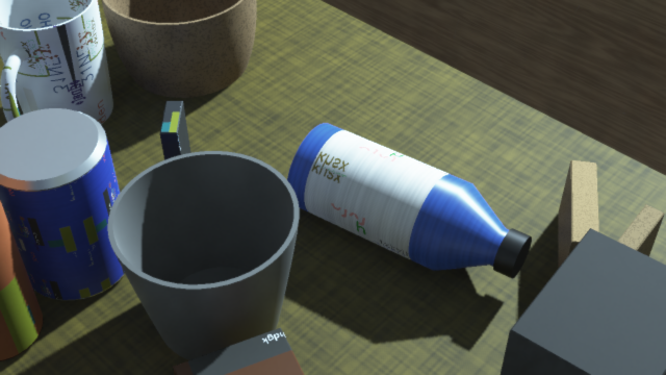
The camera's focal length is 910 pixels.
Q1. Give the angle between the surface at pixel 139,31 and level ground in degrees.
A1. around 89 degrees

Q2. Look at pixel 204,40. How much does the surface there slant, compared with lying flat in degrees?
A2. around 89 degrees

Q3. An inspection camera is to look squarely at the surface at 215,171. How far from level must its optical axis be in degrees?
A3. around 8 degrees

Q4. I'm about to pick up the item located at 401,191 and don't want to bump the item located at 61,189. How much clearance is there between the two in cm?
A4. around 11.1 cm

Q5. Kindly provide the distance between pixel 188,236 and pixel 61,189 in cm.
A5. around 9.8 cm

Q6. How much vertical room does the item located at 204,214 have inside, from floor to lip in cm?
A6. around 9.0 cm

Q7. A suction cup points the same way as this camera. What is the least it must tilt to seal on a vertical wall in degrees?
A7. around 44 degrees

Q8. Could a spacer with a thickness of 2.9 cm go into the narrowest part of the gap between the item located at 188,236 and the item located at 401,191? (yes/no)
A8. yes

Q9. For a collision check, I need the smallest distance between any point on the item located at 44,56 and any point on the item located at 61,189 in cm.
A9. around 6.6 cm

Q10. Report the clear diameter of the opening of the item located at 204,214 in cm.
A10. around 10.5 cm

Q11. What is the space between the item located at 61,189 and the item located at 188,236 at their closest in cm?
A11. around 1.7 cm

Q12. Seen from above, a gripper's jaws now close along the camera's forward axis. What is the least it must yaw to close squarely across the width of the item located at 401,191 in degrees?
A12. around 33 degrees

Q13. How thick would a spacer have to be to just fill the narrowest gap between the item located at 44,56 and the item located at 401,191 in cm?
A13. around 18.6 cm

